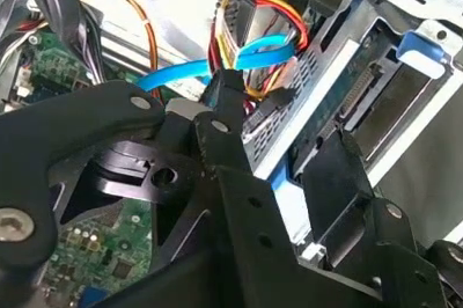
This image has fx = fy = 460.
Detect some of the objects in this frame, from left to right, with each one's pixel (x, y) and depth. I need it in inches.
blue flat cable: [250, 57]; 8.6 in
green circuit board: [322, 122]; 7.5 in

